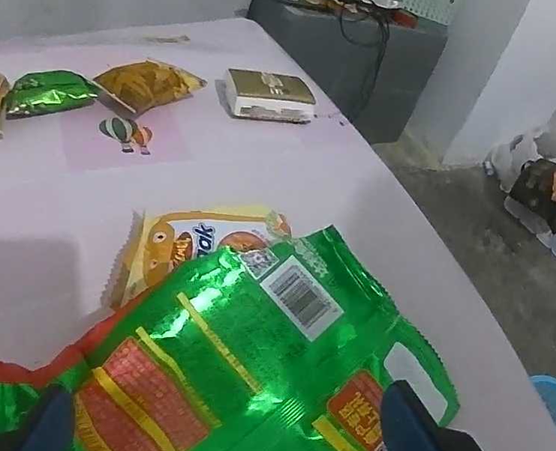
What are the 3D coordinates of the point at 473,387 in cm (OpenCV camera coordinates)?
(12.9, 10.1, 26.7)

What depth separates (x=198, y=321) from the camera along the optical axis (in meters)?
0.22

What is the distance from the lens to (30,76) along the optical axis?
1.081 feet

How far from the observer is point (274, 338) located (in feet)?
0.73

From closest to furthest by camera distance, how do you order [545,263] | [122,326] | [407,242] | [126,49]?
[122,326] < [407,242] < [126,49] < [545,263]

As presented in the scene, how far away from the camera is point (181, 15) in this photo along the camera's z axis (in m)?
0.94

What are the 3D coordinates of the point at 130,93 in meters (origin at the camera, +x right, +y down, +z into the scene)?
(-0.114, -0.106, 0.341)

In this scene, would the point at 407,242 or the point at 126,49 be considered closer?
the point at 407,242

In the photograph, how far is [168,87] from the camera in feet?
1.21

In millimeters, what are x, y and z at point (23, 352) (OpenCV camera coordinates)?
(-126, 62, 198)

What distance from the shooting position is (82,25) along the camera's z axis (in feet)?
2.78

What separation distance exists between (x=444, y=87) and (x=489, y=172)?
1.255ft

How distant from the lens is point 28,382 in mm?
156

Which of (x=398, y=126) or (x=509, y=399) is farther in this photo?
(x=398, y=126)

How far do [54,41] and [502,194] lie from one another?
1.43 metres

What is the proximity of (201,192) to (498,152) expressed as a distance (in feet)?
4.93

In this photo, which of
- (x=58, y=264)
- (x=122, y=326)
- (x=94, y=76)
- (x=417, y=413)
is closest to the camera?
(x=417, y=413)

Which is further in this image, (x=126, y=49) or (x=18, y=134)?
(x=126, y=49)

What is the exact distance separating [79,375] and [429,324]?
8.68 inches

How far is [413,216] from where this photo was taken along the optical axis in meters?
0.38

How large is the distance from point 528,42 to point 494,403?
1.30 metres

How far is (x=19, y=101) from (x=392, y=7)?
104.7 cm

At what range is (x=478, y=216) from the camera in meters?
1.31
